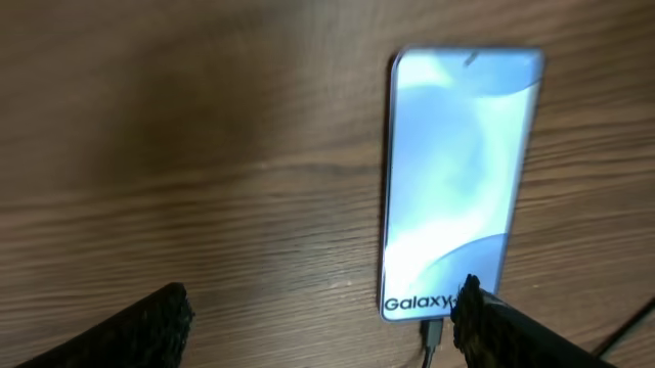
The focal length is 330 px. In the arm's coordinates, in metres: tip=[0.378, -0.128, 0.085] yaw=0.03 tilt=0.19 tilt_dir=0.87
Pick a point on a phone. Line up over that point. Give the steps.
Phone: at (465, 90)
Spot straight below the gripper: (305, 197)
Error right in the image ≈ 0.078 m
Error up in the image ≈ 0.057 m
Image right, in the arm's axes = (cos(yaw), sin(yaw)) = (cos(0.03), sin(0.03)) = (1.000, 0.030)
Image up, in the arm's axes = (-sin(yaw), cos(yaw)) = (-0.030, 1.000)
Move = error right × image right + error up × image up = 0.078 × (1.000, 0.030) + 0.057 × (-0.030, 1.000) = (0.076, 0.059) m
New position = tip + move = (0.378, -0.128) + (0.076, 0.059) = (0.454, -0.069) m
Distance to move = √(0.076² + 0.059²) = 0.096 m
Lined up before the move (within 0.02 m)? 0.096 ≥ 0.02, so no
